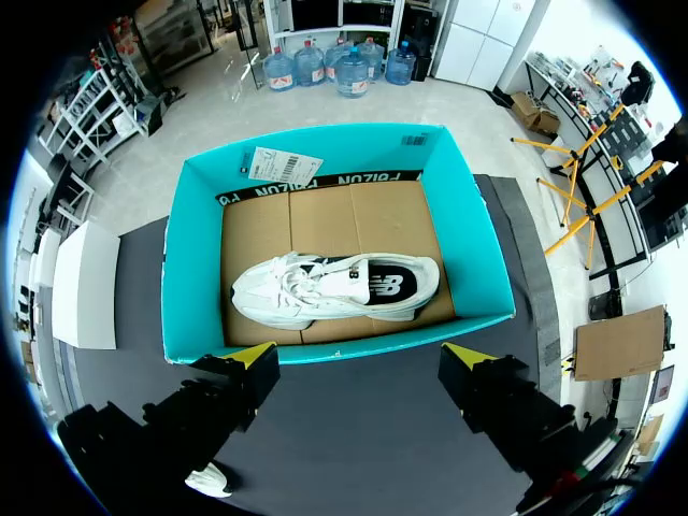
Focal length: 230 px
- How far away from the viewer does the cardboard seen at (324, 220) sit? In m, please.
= 0.384
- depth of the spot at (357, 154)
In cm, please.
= 32.3
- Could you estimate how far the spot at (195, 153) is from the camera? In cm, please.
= 136.0
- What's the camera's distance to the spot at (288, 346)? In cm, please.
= 31.0
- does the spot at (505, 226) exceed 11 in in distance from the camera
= Yep
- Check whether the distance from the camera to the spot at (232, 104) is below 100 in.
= Yep
